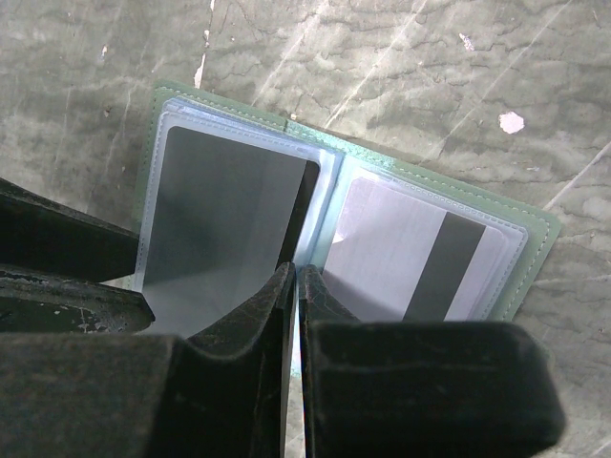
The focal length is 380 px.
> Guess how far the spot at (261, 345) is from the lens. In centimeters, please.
I'd estimate 6.9 cm.
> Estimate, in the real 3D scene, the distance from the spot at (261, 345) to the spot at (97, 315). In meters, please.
It comes to 0.066 m.
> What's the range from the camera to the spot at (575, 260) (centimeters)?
That's 12.6 cm.
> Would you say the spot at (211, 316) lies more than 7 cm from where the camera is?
yes
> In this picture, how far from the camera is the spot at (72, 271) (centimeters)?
It's 13.5 cm away.
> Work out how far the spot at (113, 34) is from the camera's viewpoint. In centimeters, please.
Approximately 15.8 cm.
